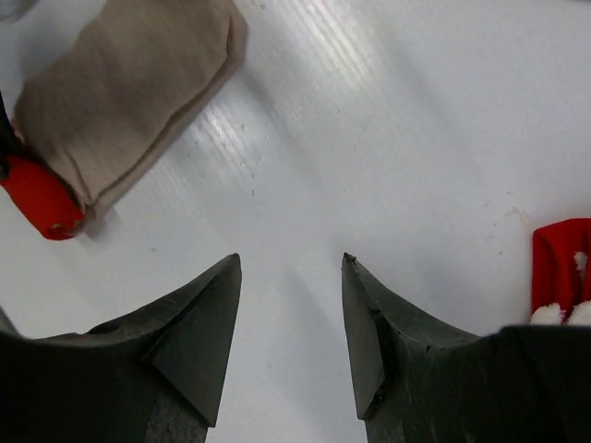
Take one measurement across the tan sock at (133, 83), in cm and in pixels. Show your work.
Real span ≈ 8.4 cm
Opposite edges: (81, 31), (180, 131)
Apparent span = √((180 - 81)² + (131 - 31)²) = 141 px
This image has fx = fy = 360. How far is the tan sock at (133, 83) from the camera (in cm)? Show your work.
Distance = focal length × real span / apparent span = 360 × 8.4 / 141 = 21.4 cm
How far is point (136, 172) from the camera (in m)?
0.233
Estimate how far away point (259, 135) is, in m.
0.214
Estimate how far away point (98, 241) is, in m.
0.246
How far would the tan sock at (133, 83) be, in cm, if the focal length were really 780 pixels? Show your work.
Distance = focal length × real span / apparent span = 780 × 8.4 / 141 = 46.5 cm
